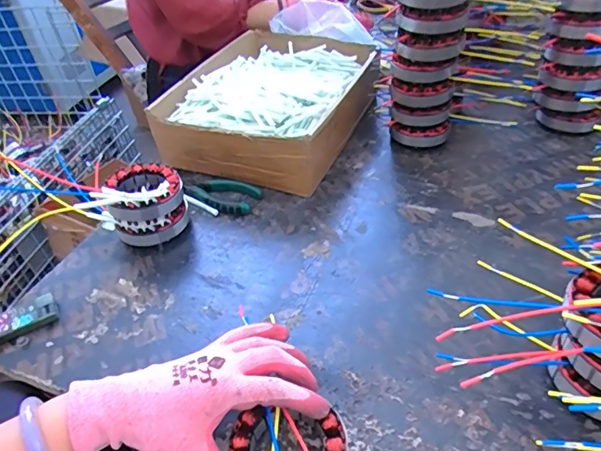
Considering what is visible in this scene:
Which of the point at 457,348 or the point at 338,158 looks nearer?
the point at 457,348

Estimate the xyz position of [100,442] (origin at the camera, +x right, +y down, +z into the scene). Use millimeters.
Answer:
(-132, 144, 308)

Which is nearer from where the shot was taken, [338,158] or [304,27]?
[338,158]

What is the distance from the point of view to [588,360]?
0.34 m

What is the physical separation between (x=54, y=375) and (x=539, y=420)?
1.389 ft

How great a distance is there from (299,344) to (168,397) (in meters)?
0.15

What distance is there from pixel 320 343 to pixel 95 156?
3.574 ft

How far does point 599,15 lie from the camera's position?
0.59 meters

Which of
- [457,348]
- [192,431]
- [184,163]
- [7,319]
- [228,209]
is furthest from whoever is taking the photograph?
[184,163]

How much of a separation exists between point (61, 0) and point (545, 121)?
3.607 ft

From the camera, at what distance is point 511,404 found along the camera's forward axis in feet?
1.24

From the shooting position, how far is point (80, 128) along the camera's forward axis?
122.5cm

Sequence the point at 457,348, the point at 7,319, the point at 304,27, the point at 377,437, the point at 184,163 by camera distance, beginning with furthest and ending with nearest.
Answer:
the point at 304,27, the point at 184,163, the point at 7,319, the point at 457,348, the point at 377,437

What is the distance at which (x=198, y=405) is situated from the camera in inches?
12.62

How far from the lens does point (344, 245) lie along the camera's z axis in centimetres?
53.2

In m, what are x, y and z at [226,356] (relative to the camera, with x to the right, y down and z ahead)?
(-0.056, 0.099, 0.352)

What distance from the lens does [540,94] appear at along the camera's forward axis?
66.4 centimetres

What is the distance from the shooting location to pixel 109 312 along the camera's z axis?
0.48 m

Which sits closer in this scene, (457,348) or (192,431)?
(192,431)

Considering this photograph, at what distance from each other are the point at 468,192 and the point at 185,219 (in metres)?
0.35

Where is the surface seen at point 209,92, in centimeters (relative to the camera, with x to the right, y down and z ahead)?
(-12.7, -18.6, 65.0)

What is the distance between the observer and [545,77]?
25.45 inches

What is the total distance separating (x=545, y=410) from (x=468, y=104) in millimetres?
504
